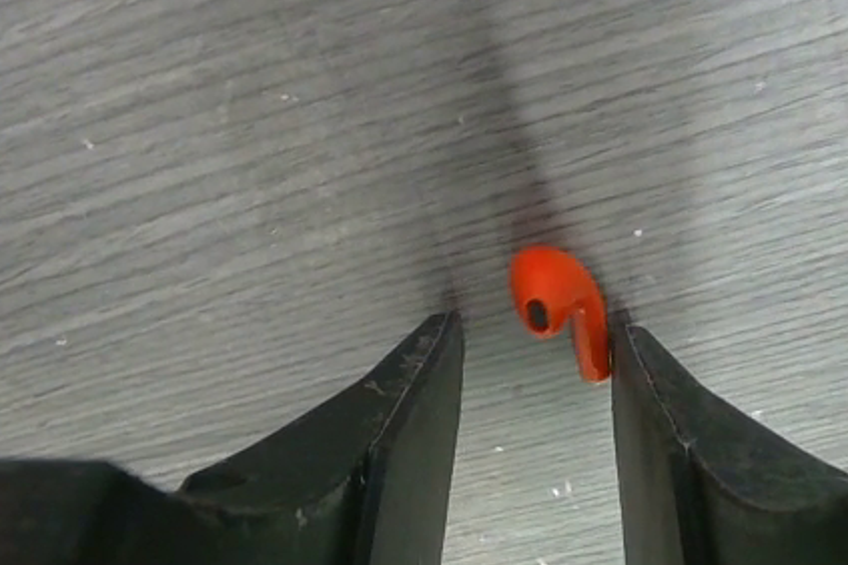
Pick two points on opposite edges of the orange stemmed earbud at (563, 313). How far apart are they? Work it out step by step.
Real size ≈ 1.4 cm
Edge pixels: (540, 337), (594, 283)
Apparent size = √((594 - 540)² + (337 - 283)²) = 76 px
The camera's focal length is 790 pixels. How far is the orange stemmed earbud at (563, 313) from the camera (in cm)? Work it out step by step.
Distance = focal length · real size / apparent size = 790 · 1.4 / 76 = 14.6 cm
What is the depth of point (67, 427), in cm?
16.0
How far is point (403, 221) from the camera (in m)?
0.140
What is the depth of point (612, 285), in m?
0.147
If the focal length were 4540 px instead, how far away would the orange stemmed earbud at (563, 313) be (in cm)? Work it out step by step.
Distance = focal length · real size / apparent size = 4540 · 1.4 / 76 = 83.6 cm
